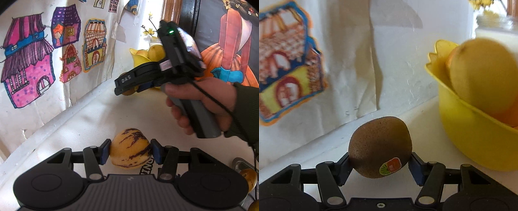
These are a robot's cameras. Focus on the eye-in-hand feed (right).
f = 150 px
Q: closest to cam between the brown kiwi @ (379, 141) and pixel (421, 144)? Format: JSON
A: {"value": "brown kiwi @ (379, 141)"}
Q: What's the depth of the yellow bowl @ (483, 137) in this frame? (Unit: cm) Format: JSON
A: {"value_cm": 11}
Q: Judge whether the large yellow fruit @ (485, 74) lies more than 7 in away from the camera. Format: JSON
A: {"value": false}
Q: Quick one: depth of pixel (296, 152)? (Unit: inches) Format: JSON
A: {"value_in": 6}
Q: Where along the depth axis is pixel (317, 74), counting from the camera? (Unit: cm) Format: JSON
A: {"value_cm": 14}
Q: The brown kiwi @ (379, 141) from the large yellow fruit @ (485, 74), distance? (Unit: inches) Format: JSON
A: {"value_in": 3}
